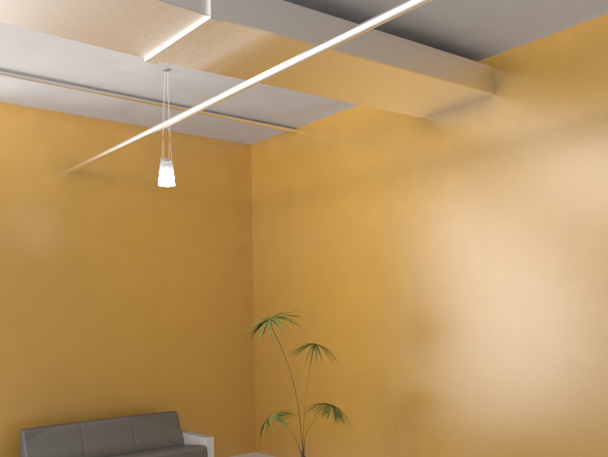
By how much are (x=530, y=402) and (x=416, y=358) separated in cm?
148

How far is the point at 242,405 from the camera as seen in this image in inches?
386

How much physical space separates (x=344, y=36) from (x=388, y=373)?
442 cm

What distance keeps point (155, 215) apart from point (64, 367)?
89.5 inches

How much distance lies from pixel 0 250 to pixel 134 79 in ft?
8.33

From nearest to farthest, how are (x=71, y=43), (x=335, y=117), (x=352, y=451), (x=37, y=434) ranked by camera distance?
(x=71, y=43)
(x=37, y=434)
(x=352, y=451)
(x=335, y=117)

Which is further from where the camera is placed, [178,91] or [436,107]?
[178,91]

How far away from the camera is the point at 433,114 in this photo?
7627mm

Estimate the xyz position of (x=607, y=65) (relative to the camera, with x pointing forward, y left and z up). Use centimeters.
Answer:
(607, -269, 144)

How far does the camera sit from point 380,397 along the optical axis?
7.98m

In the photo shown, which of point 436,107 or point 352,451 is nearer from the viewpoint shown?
point 436,107

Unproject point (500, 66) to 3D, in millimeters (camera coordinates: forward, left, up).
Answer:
(6972, -1991, 1639)

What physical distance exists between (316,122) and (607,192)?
4233 mm

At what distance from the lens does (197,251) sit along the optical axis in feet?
31.7

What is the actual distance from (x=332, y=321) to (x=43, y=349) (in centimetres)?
348

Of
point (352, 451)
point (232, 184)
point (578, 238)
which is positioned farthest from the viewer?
point (232, 184)

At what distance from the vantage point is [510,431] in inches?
259

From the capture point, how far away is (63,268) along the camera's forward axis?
8.45 m

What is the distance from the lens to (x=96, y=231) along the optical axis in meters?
8.77

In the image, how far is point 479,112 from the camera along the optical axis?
7.14m

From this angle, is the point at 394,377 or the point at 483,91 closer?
the point at 483,91

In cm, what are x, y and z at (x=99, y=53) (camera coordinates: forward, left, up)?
(682, 199, 170)

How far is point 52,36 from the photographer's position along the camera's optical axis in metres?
6.40
